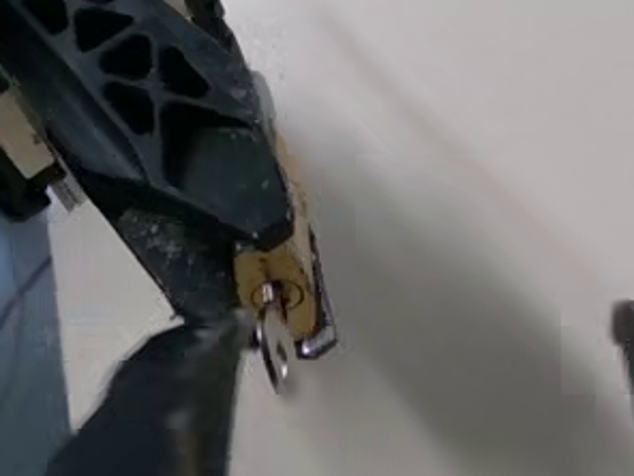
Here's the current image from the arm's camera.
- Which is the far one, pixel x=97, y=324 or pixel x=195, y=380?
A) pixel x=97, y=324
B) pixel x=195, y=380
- A
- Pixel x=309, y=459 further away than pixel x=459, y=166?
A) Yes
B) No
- B
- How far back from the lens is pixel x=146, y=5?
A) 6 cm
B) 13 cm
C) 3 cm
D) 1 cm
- B
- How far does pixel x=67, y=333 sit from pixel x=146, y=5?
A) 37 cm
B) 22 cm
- B
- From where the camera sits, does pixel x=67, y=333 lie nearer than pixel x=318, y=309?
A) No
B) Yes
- A
